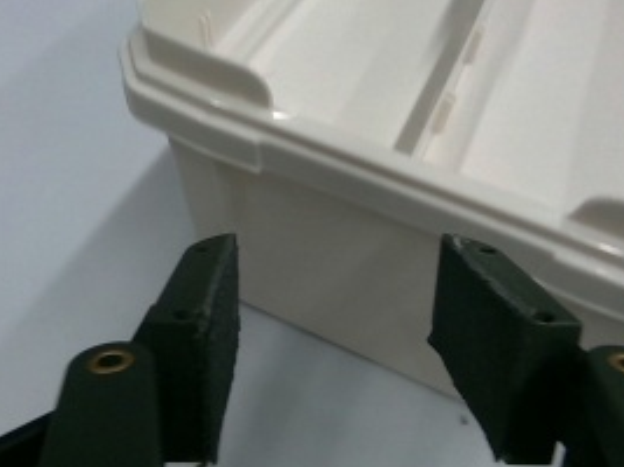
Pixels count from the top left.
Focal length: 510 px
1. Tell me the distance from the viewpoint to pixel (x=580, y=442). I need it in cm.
Depth: 6.9 cm.
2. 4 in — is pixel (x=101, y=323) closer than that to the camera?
No
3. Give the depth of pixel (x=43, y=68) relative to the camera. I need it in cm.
Its depth is about 32.8 cm.
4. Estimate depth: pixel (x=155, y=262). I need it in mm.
About 252 mm.
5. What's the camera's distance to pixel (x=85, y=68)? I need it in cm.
Around 33.0 cm.
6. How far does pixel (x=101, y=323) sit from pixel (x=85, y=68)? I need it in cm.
approx 18.7 cm
